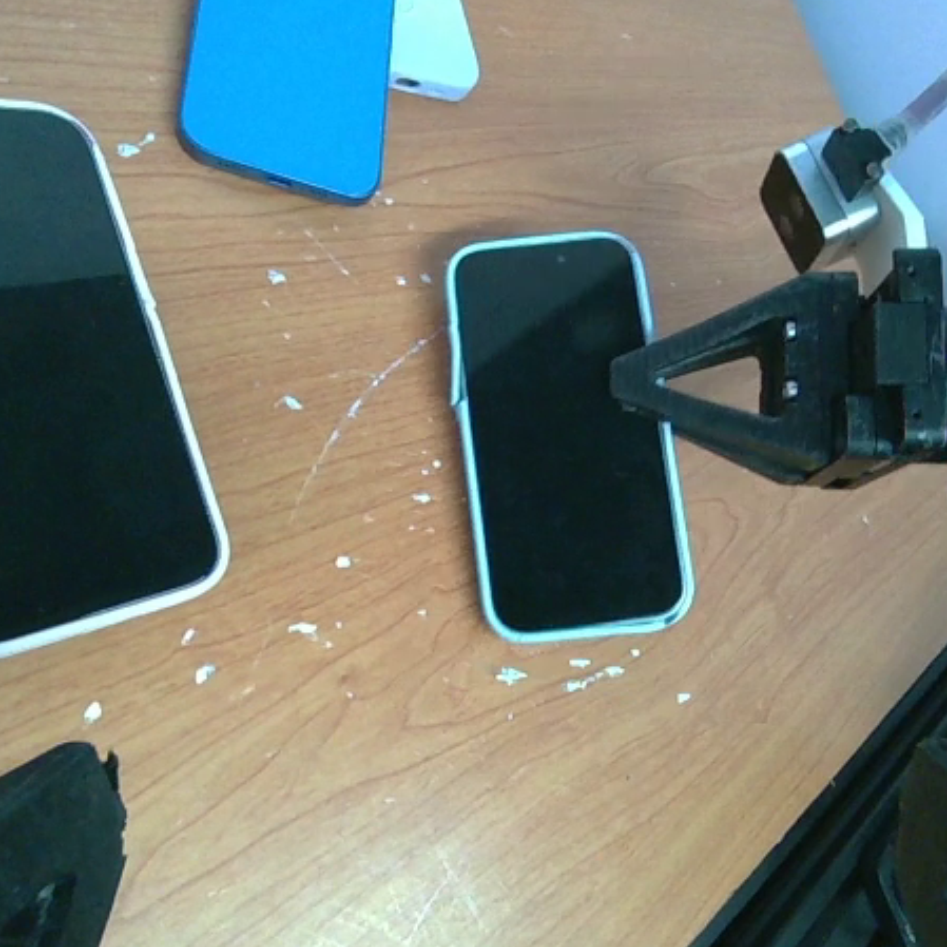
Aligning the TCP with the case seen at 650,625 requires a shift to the right.
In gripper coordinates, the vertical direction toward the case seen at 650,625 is down.
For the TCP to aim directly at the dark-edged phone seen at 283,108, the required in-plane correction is 3.1 inches to the left and 2.9 inches up.
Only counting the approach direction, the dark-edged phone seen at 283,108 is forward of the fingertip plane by 9.7 inches.
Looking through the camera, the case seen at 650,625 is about 11.6 inches away.
